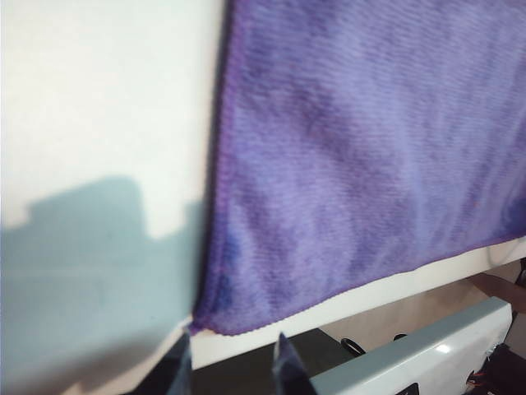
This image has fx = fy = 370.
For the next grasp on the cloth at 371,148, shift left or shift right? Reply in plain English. Looks like right.
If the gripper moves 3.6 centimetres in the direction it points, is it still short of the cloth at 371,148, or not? Yes
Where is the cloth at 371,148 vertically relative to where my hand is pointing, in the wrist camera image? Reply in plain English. Jog 2.4 centimetres up.
